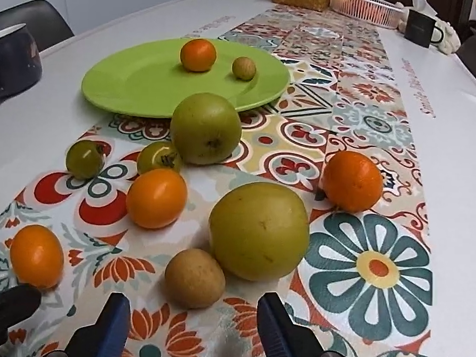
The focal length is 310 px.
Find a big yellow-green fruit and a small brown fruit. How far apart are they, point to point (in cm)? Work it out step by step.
Big yellow-green fruit: pixel (259, 238), depth ≈ 12.7 cm
Small brown fruit: pixel (195, 278), depth ≈ 13.4 cm
Offset in the image plane ≈ 3.2 cm
Depth offset = 13.4 − 12.7 = 0.7 cm
Total distance = √(offset in the image plane² + depth offset²) = √(3.2² + 0.7²) = 3.3 cm
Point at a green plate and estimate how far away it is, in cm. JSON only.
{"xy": [139, 83], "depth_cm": 30.6}
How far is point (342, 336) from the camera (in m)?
0.132
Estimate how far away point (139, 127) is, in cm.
25.4
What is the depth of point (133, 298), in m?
0.151
